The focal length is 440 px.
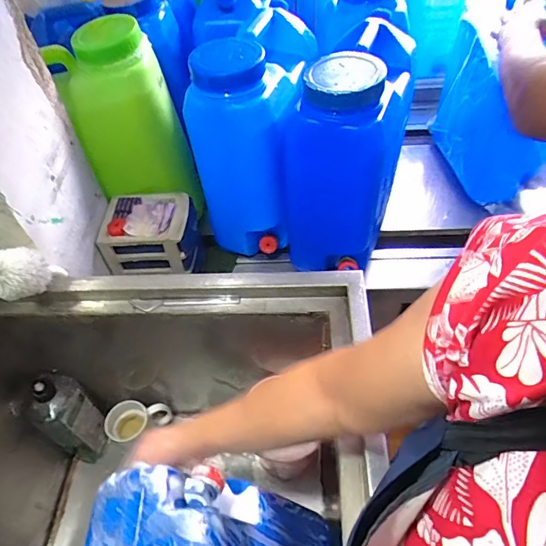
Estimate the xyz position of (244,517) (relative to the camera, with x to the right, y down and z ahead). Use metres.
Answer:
(-0.034, 0.288, 0.518)

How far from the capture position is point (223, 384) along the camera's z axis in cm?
97.7

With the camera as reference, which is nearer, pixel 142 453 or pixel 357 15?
pixel 142 453

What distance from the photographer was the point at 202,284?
644mm

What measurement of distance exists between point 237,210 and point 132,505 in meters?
0.573

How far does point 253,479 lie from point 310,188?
56.0 centimetres

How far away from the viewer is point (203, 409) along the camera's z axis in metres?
0.947

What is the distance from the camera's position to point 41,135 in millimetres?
684

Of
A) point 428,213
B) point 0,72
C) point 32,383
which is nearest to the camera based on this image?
point 0,72

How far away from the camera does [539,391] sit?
0.203 metres

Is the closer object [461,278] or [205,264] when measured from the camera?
[461,278]

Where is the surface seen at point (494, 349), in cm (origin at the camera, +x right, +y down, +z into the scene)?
(11.4, 3.9, 22.7)

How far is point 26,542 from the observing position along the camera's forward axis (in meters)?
0.778

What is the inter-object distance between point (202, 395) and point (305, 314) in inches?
16.58

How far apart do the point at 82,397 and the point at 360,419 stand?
619mm

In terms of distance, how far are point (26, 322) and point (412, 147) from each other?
3.429 ft

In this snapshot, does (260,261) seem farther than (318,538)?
Yes

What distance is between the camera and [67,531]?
810 mm

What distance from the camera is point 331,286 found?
24.74 inches

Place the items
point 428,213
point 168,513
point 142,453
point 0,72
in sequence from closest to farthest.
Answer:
point 168,513 < point 142,453 < point 0,72 < point 428,213

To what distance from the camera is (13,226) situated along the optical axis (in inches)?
24.32

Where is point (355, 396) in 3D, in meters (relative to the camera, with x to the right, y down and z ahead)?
(0.068, 0.101, 0.362)

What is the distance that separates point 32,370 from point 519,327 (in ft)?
2.447
